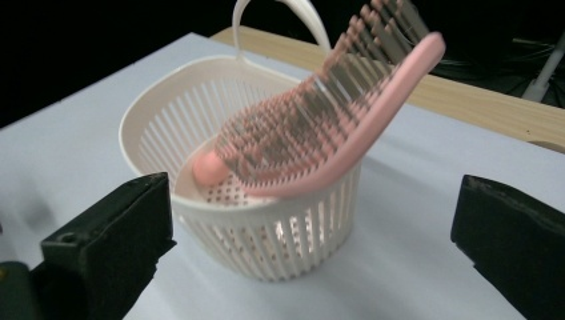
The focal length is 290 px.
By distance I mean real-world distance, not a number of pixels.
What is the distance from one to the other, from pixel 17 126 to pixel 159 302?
0.380 metres

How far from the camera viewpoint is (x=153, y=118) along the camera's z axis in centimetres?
21.6

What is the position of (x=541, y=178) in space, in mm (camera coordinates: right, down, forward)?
(204, 14, 226)

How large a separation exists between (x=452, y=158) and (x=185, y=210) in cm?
22.8

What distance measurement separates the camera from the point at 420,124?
0.940 feet

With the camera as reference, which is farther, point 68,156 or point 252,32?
point 252,32

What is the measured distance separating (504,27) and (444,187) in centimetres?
143.1

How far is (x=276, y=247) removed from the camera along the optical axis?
0.162 m

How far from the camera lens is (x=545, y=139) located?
0.278 meters

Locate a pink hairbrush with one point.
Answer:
(320, 126)

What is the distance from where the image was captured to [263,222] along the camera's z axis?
0.139 m

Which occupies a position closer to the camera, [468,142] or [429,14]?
[468,142]

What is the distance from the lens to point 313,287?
195mm

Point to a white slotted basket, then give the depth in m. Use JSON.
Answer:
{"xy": [200, 106], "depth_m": 0.250}

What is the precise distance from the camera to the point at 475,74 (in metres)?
1.457

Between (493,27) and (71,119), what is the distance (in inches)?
63.37

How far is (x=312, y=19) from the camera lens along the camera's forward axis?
151 mm

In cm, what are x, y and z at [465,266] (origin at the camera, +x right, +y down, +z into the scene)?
(12.1, 7.0, 18.9)

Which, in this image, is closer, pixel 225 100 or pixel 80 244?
pixel 80 244
